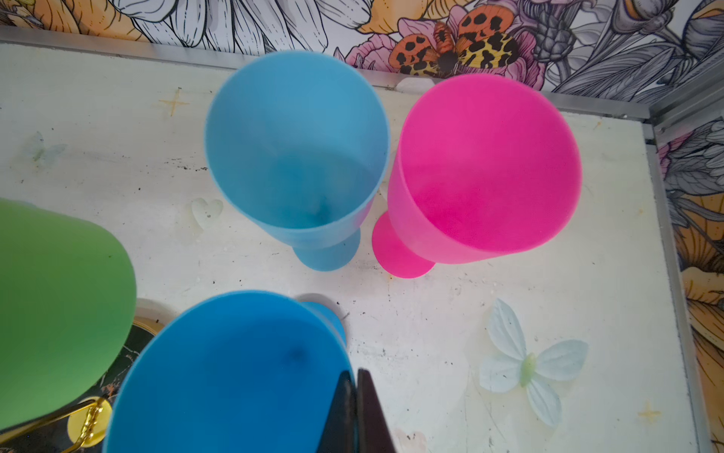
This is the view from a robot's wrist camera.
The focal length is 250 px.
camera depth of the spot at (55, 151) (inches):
11
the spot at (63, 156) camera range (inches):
11
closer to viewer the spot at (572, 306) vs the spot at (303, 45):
spot at (572, 306)
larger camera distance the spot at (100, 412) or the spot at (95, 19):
spot at (95, 19)
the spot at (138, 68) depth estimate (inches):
12
